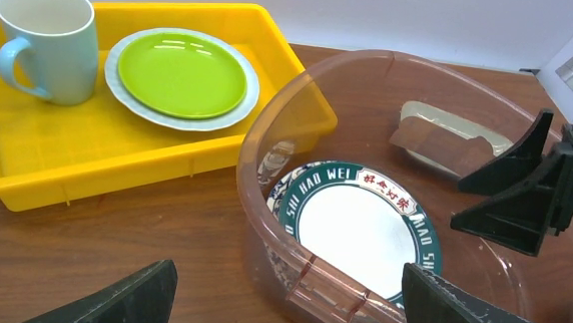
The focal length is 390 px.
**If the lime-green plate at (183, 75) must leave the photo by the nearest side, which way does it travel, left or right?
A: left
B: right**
A

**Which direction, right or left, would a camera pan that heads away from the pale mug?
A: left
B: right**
B

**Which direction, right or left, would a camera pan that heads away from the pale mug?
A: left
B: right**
B

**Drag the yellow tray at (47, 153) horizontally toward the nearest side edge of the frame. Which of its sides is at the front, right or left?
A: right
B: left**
B

